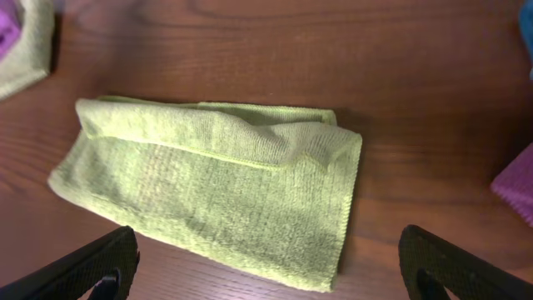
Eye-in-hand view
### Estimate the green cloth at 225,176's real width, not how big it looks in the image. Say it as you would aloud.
Thirteen centimetres.

